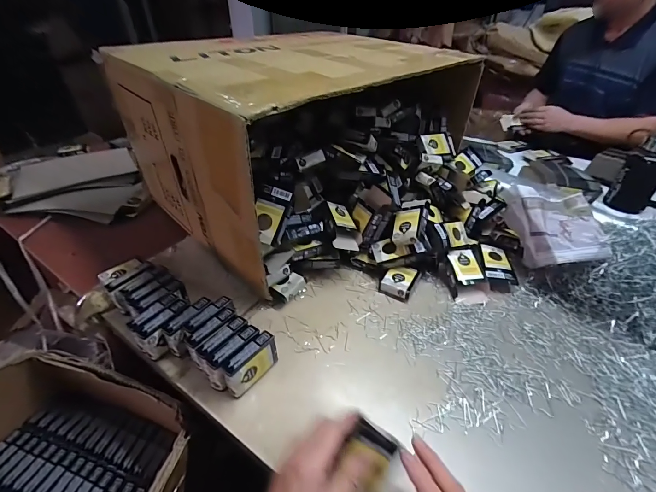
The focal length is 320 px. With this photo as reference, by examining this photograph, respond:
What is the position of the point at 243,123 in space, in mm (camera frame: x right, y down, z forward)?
(-90, -131, 341)

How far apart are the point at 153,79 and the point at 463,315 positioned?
583 mm

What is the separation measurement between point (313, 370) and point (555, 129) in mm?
1167

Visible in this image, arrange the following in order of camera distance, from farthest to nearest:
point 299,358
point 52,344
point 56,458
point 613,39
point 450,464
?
point 613,39
point 52,344
point 56,458
point 299,358
point 450,464

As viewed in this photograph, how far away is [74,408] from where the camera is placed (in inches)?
22.07

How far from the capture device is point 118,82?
555mm

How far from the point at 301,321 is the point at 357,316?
0.091 meters

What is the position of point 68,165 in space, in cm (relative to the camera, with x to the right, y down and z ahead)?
(-70.2, -21.8, 86.2)

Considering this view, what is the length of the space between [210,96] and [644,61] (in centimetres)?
129.8

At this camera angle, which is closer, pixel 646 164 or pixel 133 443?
pixel 133 443

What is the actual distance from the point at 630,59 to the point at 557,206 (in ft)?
2.740

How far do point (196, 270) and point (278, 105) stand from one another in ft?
1.207

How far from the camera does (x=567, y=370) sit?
0.444 meters

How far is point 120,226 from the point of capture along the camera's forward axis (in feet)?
2.416

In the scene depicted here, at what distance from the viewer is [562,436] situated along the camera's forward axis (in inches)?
14.88

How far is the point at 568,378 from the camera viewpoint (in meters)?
0.434

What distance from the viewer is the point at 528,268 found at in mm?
598

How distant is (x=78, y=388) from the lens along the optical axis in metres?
0.577

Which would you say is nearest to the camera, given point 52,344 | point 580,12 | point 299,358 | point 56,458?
point 299,358

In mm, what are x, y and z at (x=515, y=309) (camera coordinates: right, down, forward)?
(313, 106, 531)

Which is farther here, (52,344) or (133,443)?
(52,344)

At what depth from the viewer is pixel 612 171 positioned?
2.815 feet

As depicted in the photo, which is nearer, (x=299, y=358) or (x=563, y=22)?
(x=299, y=358)
